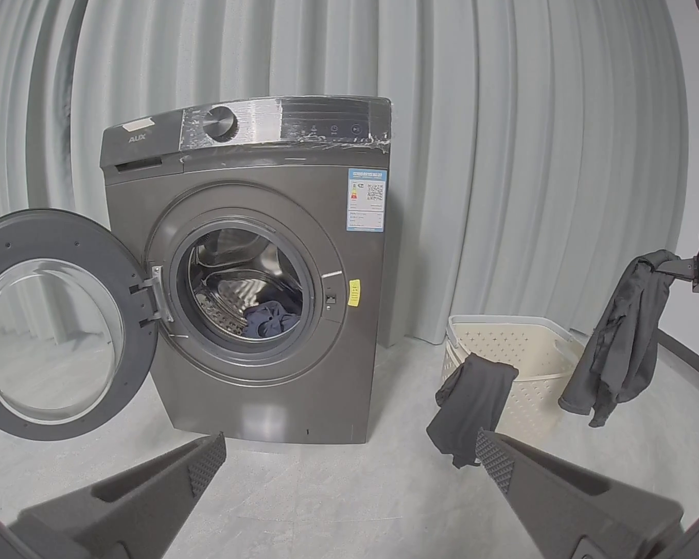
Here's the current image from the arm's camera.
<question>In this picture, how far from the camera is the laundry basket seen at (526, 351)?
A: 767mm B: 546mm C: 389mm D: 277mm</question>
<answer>A</answer>
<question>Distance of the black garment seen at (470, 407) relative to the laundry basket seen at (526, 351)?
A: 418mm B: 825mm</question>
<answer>A</answer>
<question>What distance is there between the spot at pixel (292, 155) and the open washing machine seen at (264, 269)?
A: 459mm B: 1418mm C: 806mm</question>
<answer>A</answer>
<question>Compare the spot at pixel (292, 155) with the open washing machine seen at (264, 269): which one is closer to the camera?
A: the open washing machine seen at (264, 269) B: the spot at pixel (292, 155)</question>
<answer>B</answer>
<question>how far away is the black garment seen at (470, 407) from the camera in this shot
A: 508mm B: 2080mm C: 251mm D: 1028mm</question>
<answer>A</answer>
